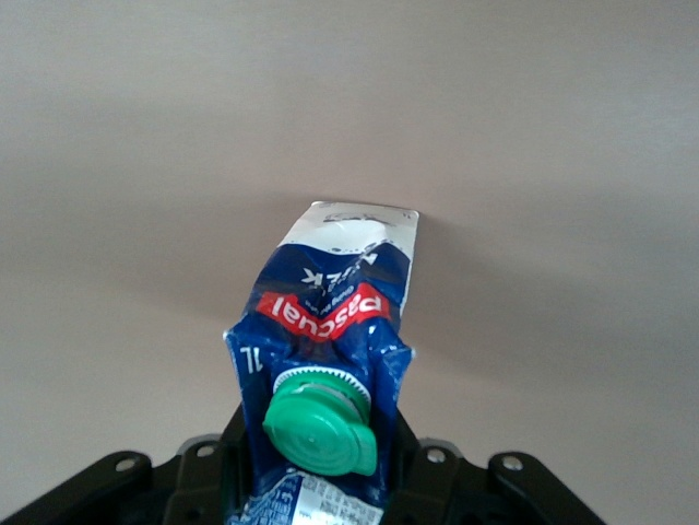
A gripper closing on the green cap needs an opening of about 3 cm.
